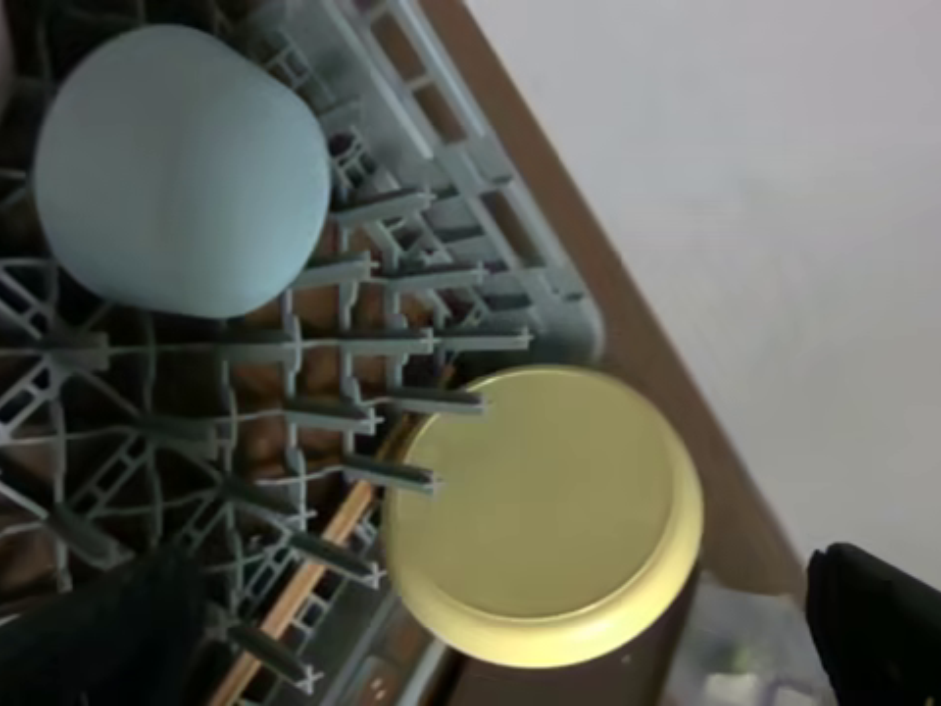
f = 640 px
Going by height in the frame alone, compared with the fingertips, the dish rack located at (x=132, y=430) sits higher.
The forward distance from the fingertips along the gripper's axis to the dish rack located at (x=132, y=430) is 18 cm.
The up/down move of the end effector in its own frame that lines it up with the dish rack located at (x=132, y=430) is 9 cm down.
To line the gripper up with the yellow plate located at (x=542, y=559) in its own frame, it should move 2 cm right and 17 cm down.
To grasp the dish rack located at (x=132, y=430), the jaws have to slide left.
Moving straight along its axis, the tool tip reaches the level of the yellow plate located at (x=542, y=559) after 18 cm.
